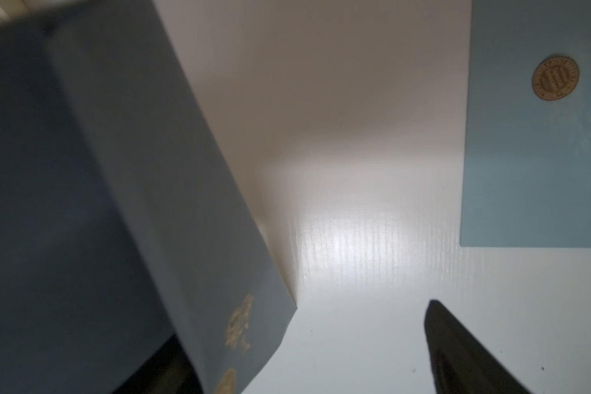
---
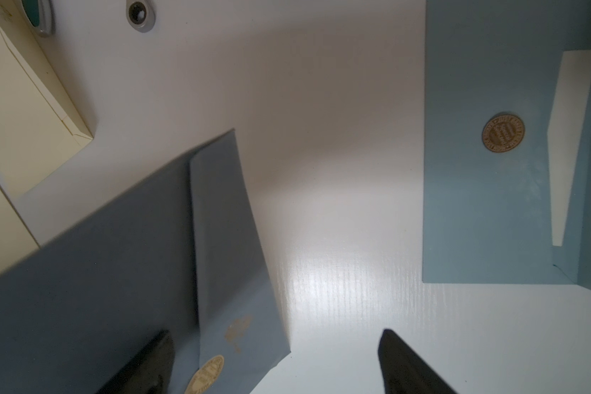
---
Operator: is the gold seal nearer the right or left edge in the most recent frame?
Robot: right
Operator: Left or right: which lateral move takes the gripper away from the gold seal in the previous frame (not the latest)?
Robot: left
